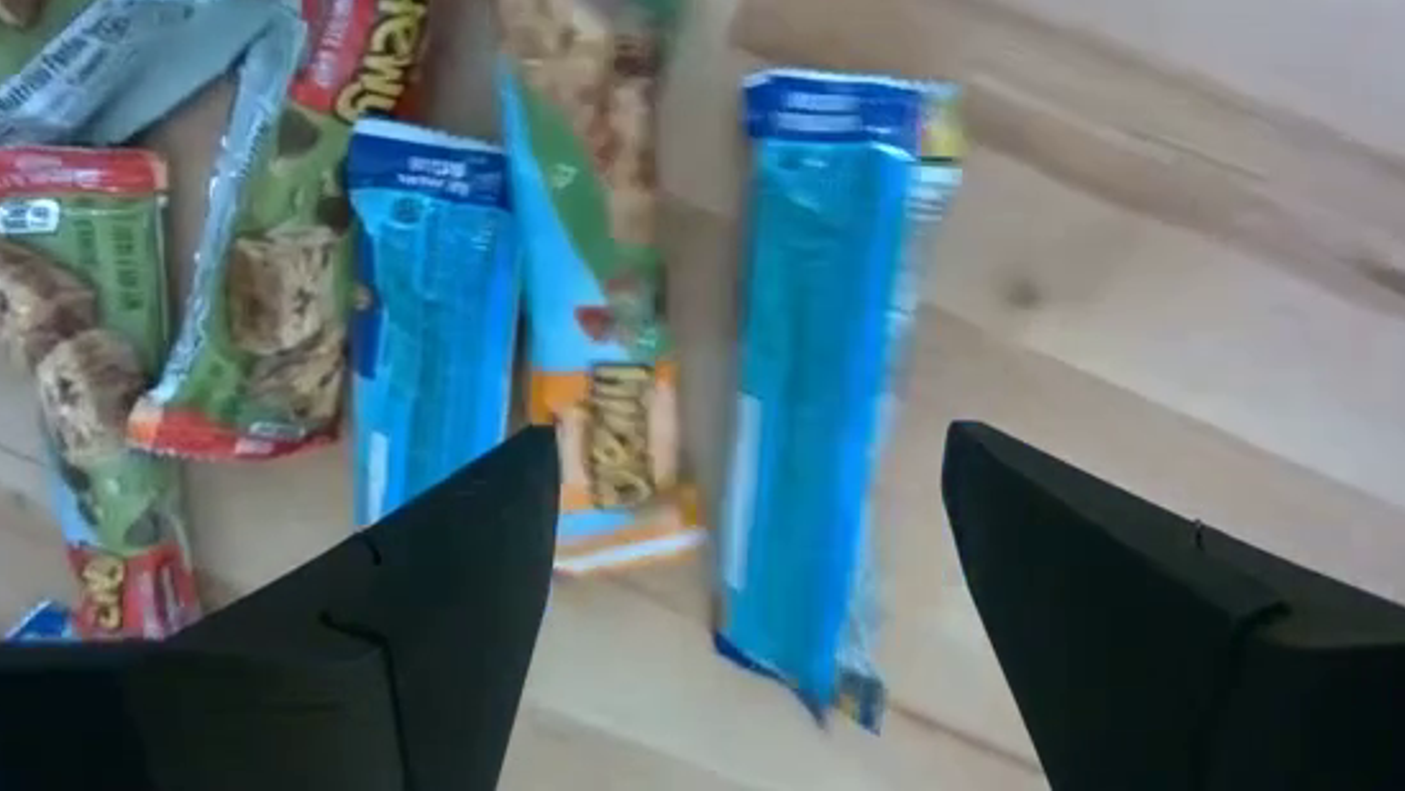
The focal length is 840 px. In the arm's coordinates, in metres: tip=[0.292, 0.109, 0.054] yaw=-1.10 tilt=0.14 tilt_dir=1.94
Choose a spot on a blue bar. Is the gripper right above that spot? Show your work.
Blue bar: at (817, 382)
Spot straight below the gripper: (784, 340)
Gap right in the image ≈ 0.006 m
Gap up in the image ≈ -0.008 m
Image right, in the arm's axes = (cos(yaw), sin(yaw)) = (cos(-1.10), sin(-1.10)) = (0.454, -0.891)
Image up, in the arm's axes = (-sin(yaw), cos(yaw)) = (0.891, 0.454)
Move = gap right · image right + gap up · image up = 0.006 · (0.454, -0.891) + (-0.008) · (0.891, 0.454) = (-0.004, -0.009) m
Goal = tip + move = (0.292, 0.109) + (-0.004, -0.009) = (0.288, 0.100) m
Distance to move = √((-0.004)² + (-0.009)²) = 0.010 m
Lined up (within 0.02 m)? 0.010 < 0.02, so yes
